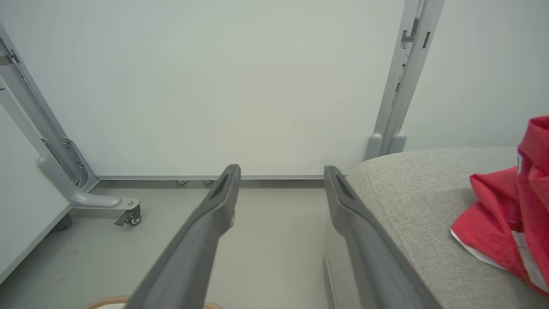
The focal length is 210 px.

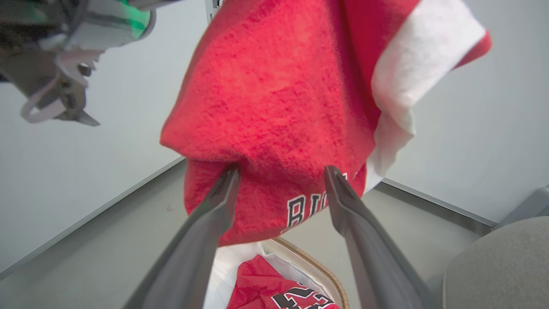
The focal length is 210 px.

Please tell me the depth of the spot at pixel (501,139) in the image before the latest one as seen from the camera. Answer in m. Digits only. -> 0.600
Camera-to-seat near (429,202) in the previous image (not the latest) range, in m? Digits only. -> 0.254
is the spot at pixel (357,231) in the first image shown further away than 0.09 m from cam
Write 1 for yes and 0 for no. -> 0
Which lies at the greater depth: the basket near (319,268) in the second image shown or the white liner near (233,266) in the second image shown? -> white liner
